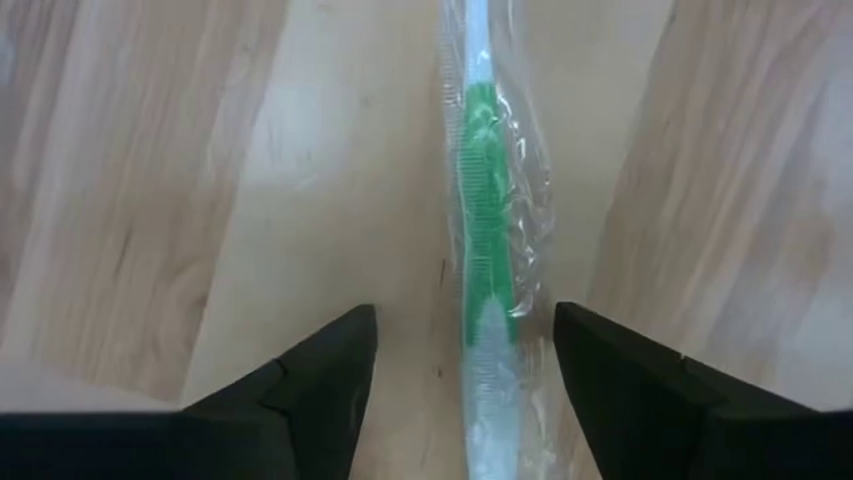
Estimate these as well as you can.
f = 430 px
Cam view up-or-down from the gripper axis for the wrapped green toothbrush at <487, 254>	up
